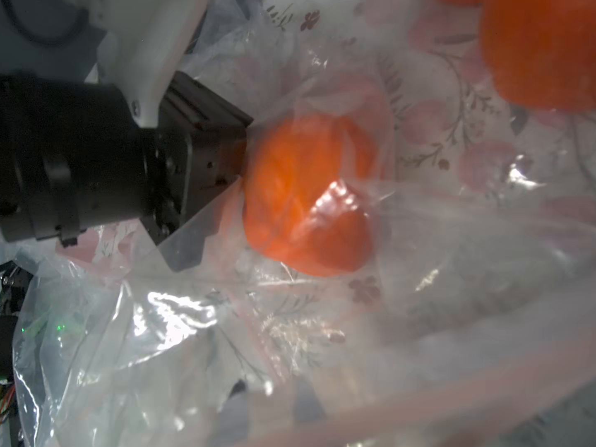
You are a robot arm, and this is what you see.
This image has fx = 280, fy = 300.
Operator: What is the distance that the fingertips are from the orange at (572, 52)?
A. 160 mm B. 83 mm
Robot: A
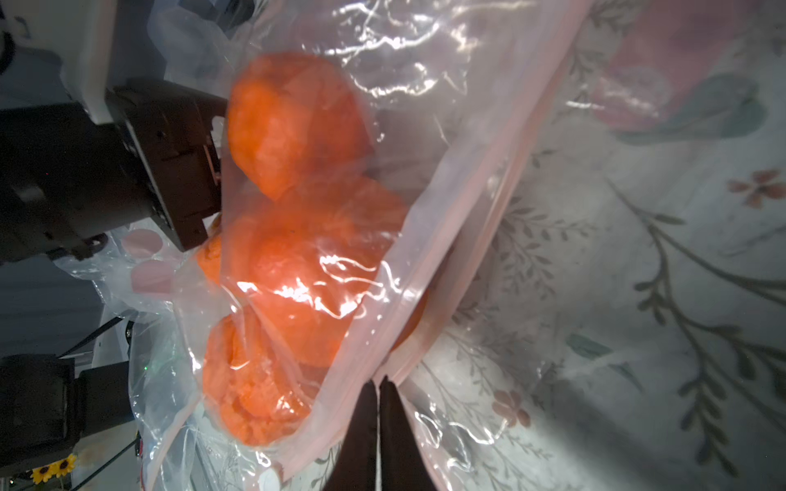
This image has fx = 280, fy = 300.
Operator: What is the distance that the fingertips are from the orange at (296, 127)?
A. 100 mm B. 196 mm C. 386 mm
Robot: A
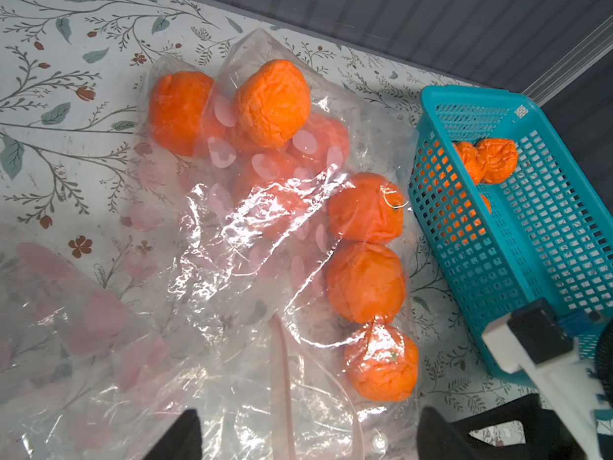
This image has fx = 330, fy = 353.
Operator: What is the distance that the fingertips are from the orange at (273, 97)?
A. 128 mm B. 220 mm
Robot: B
